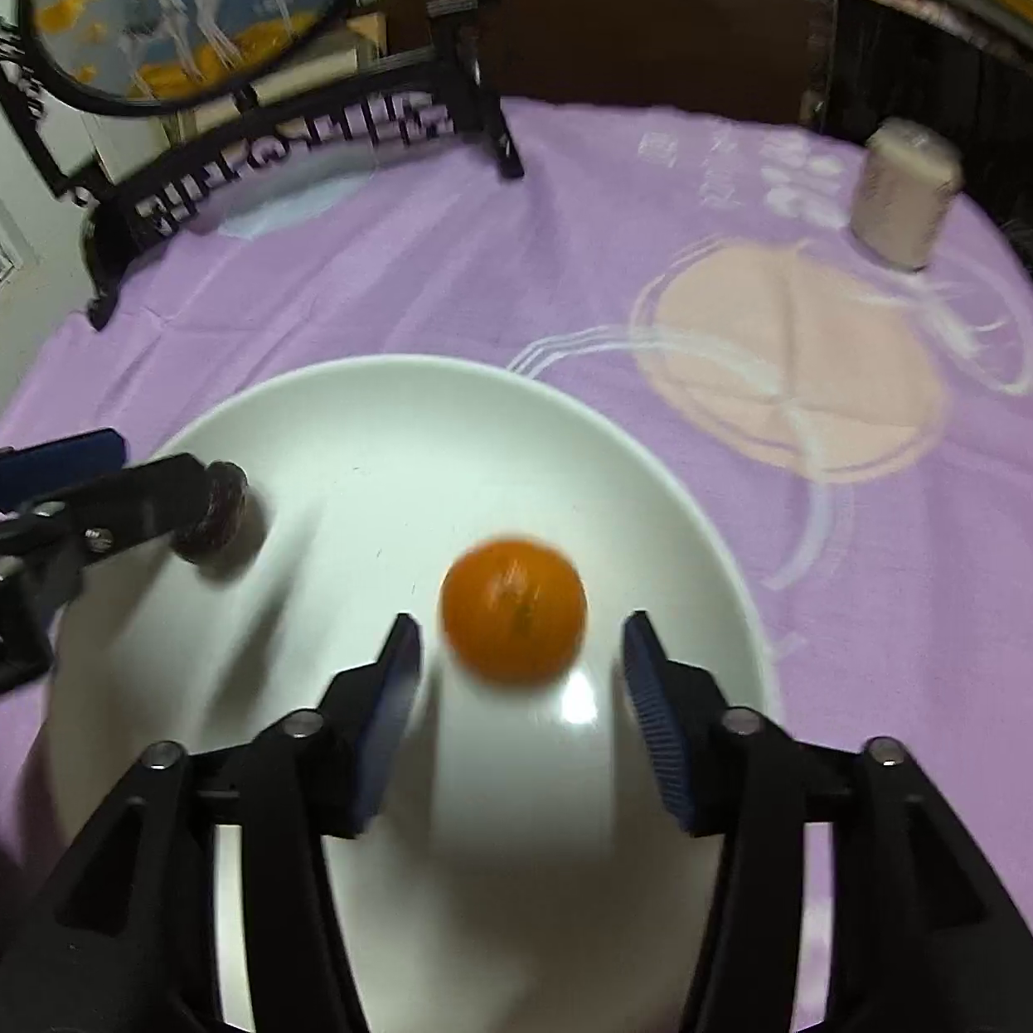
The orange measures 4.0 centimetres across.
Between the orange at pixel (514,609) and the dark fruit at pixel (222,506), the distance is 10.9 centimetres.
